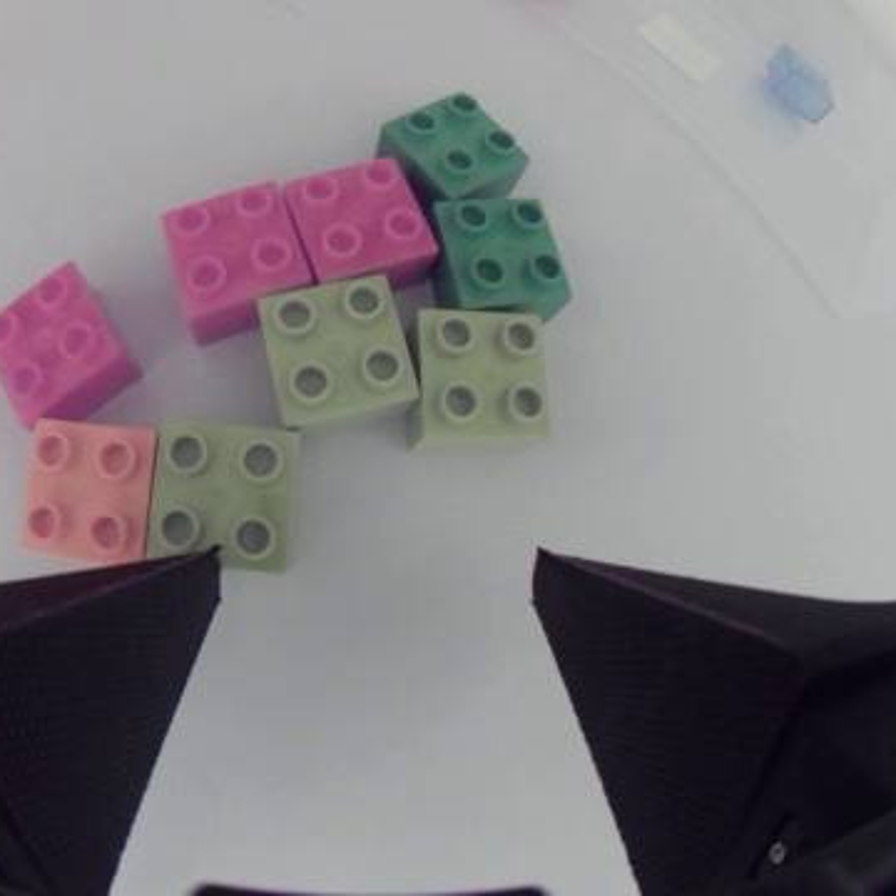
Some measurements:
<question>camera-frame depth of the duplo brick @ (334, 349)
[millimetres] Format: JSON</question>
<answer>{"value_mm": 126}</answer>
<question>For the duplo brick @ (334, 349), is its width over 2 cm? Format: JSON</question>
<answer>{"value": true}</answer>
